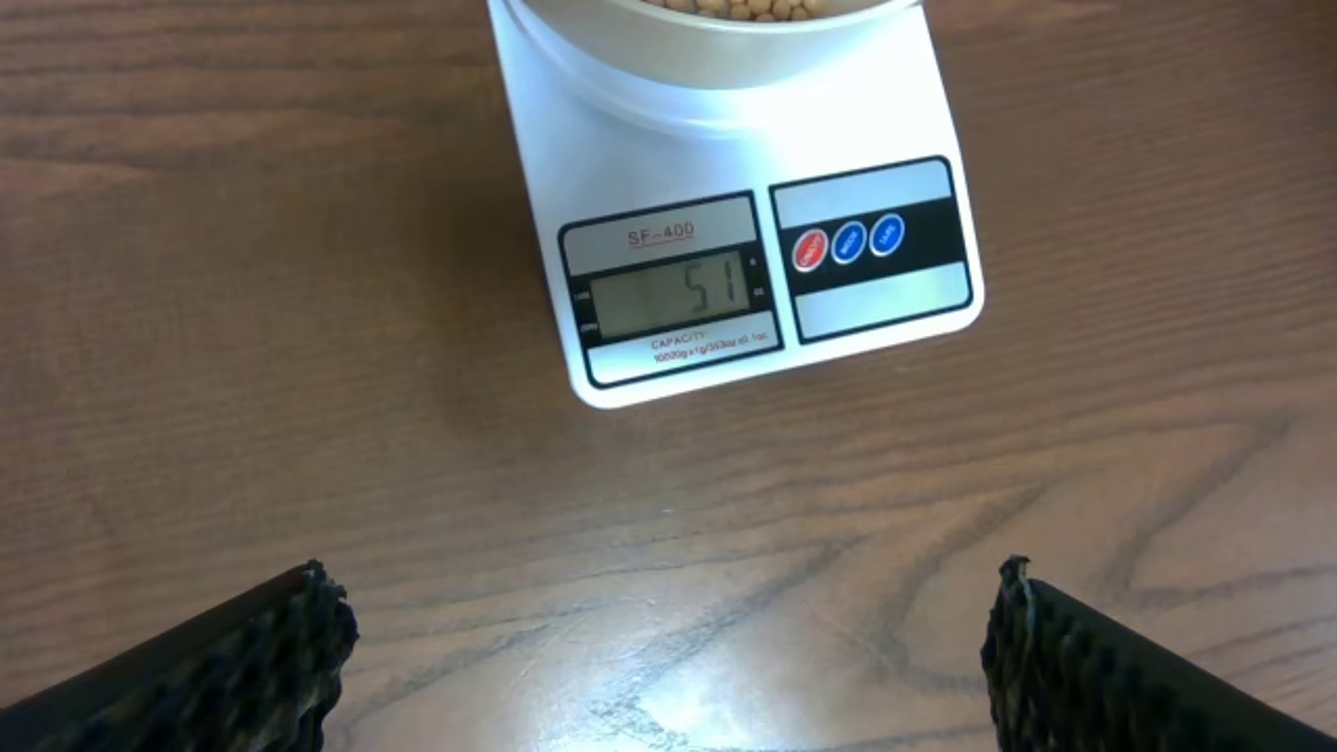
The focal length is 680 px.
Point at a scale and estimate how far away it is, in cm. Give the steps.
Location: (625, 155)
Endpoints: (533, 208), (951, 118)
Size in pixels = sqrt((951 - 533)^2 + (208 - 118)^2) = 428 px
Real size: about 15.0 cm
Distance from the camera = focal length * real size / size in pixels = 680 * 15.0 / 428 = 23.8 cm
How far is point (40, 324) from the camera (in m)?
0.220
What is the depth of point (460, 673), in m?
0.226
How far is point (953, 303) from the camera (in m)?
0.240
